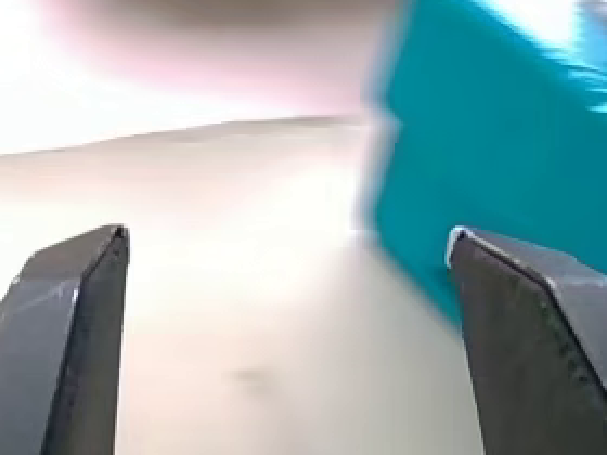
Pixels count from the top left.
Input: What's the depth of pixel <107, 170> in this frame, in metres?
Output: Along the camera's viewing axis, pixel <107, 170> is 0.290 metres out.
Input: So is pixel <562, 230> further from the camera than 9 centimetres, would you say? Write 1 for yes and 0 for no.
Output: 1
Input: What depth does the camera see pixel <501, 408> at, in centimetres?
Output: From the viewpoint of this photo, pixel <501, 408> is 8.9 centimetres away.
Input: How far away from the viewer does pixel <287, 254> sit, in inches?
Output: Relative to the camera, pixel <287, 254> sits at a depth of 10.7 inches.
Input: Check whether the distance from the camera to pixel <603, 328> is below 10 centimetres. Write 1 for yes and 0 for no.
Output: 1
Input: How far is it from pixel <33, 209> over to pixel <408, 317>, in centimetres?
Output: The segment joining pixel <33, 209> and pixel <408, 317> has a length of 12.4 centimetres.
